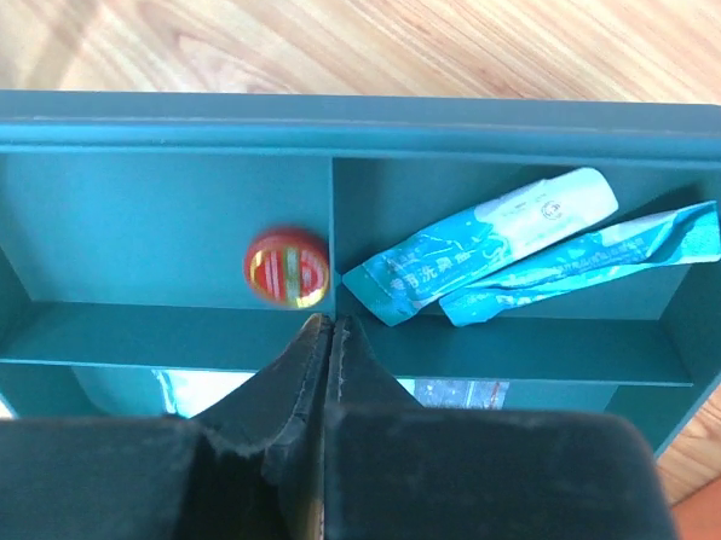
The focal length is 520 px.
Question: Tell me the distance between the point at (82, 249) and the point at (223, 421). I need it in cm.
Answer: distance from the point at (82, 249) to the point at (223, 421) is roughly 10.6 cm

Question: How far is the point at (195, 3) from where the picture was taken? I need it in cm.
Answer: From the viewpoint of this photo, the point at (195, 3) is 22.9 cm away.

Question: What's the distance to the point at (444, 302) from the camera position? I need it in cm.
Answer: The point at (444, 302) is at a depth of 15.6 cm.

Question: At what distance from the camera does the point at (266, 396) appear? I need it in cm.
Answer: The range from the camera to the point at (266, 396) is 8.7 cm.

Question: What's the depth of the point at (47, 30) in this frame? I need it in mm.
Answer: The point at (47, 30) appears at a camera distance of 233 mm.

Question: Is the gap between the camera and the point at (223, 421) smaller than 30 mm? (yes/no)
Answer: no

